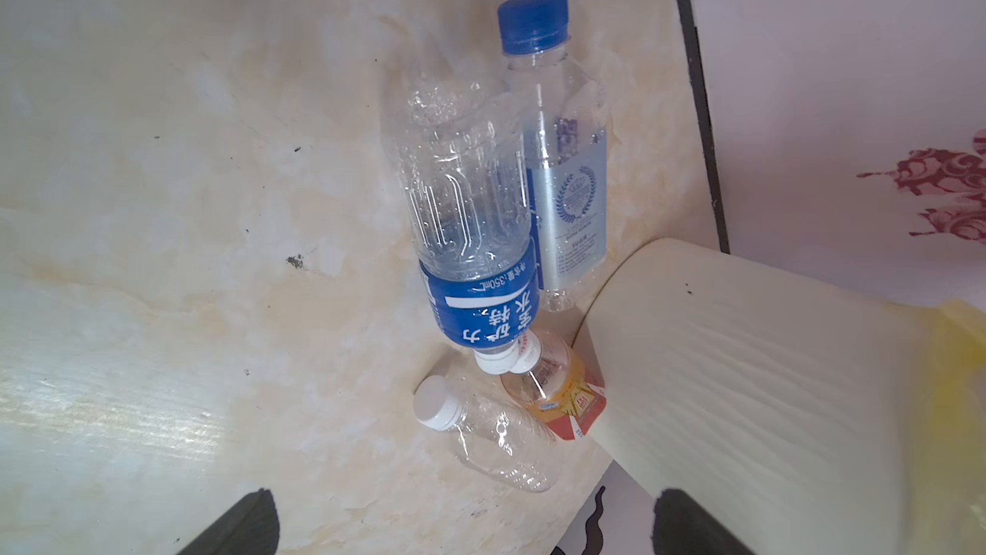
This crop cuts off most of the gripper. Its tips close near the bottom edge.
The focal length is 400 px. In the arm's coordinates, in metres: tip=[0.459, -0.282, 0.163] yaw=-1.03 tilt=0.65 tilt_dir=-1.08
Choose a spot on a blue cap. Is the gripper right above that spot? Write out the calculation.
Blue cap: pixel (533, 17)
Going straight down, the gripper lands at: (274, 278)
Error right in the image ≈ 0.119 m
Error up in the image ≈ 0.103 m
Image right, in the arm's axes = (cos(yaw), sin(yaw)) = (cos(-1.03), sin(-1.03)) = (0.515, -0.857)
Image up, in the arm's axes = (-sin(yaw), cos(yaw)) = (0.857, 0.515)
Move = error right × image right + error up × image up = 0.119 × (0.515, -0.857) + 0.103 × (0.857, 0.515) = (0.150, -0.049) m
New position = tip + move = (0.459, -0.282) + (0.150, -0.049) = (0.609, -0.331) m
Distance to move = √(0.150² + (-0.049)²) = 0.158 m
Lined up (within 0.02 m)? 0.158 ≥ 0.02, so no
